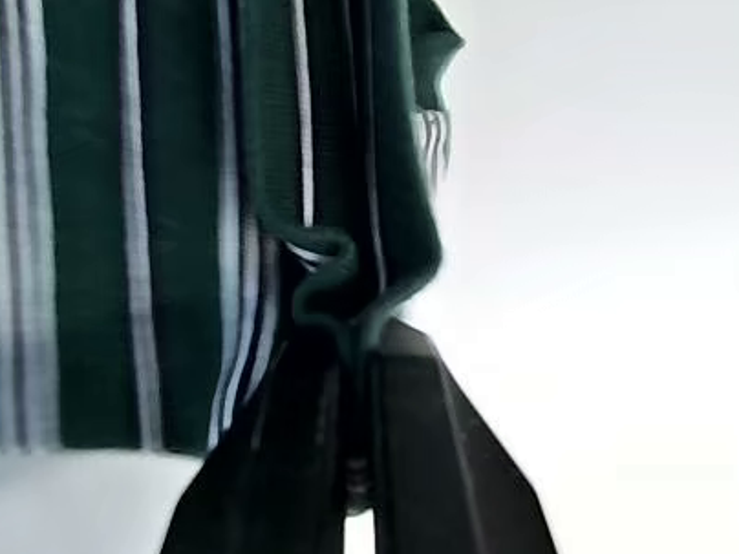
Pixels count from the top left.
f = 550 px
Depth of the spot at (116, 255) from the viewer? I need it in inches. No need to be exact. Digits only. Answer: 4
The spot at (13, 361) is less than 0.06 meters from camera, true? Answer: No
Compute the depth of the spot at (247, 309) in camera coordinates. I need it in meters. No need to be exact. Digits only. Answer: 0.10
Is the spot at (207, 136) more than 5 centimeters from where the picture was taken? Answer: Yes
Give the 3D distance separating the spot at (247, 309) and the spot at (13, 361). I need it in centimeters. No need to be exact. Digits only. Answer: 5
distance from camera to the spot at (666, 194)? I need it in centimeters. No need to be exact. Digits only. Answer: 22
